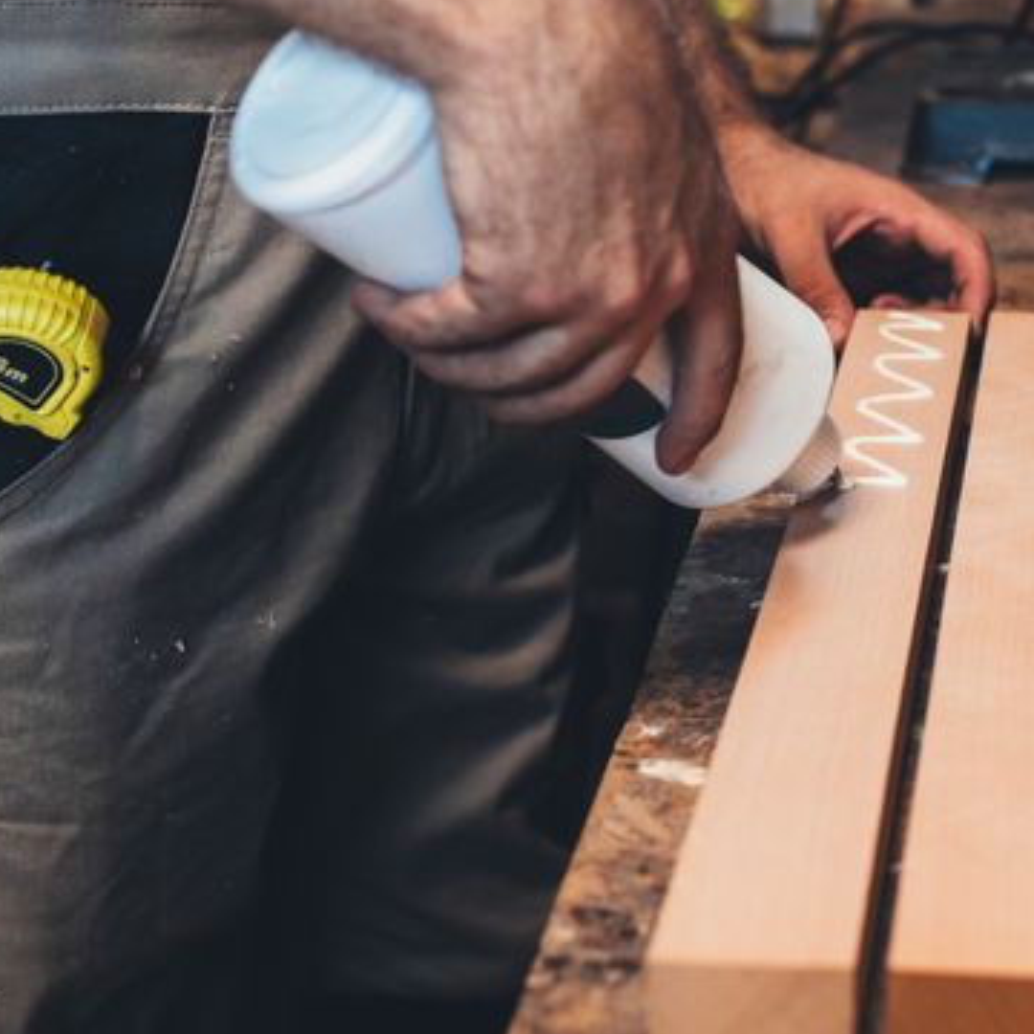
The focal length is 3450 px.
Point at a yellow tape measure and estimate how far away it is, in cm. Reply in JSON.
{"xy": [15, 348], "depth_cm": 124.5}
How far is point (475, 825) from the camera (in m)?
1.518
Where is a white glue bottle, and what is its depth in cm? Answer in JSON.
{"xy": [409, 245], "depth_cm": 108.8}
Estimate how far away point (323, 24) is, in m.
1.073
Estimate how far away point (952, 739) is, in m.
1.121
